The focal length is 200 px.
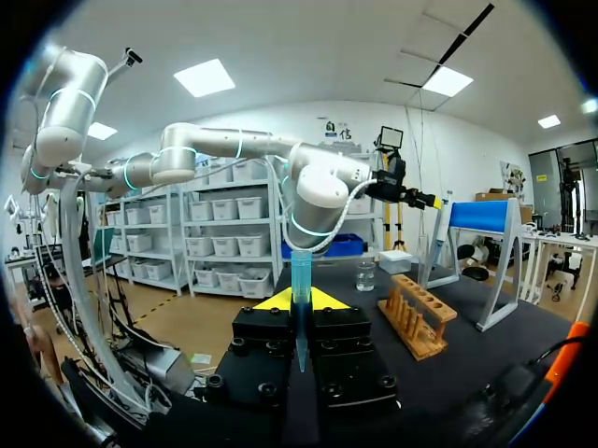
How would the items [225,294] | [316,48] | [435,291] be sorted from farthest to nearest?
1. [225,294]
2. [316,48]
3. [435,291]

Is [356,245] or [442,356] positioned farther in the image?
[356,245]

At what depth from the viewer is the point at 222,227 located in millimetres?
2577

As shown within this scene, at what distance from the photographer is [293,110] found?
2.553 meters

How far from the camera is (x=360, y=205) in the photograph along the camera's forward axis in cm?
197.0

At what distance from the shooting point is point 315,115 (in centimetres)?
254.0

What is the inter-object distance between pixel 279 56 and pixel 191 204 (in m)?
2.011

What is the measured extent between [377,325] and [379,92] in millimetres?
2876

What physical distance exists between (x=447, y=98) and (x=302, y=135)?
7.789 ft

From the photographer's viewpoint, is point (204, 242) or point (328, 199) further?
point (204, 242)

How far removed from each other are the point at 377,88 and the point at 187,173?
2.668 metres

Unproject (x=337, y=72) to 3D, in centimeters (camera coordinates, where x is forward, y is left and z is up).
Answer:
(185.3, -41.3, 172.9)

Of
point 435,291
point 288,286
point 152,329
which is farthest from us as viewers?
point 152,329

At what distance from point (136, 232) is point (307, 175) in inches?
146.28

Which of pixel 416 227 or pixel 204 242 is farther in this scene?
pixel 416 227

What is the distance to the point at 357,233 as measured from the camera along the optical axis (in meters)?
2.554

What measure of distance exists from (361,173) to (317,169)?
10.1 centimetres

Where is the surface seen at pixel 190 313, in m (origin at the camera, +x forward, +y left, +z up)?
(1.691, 1.217, -1.032)

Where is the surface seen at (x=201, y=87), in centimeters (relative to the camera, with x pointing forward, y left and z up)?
(179.8, 125.3, 160.9)

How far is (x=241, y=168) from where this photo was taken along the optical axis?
81.52 inches

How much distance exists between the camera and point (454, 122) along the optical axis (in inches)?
96.38

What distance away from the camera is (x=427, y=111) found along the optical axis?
8.103ft

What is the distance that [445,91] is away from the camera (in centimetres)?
181.0
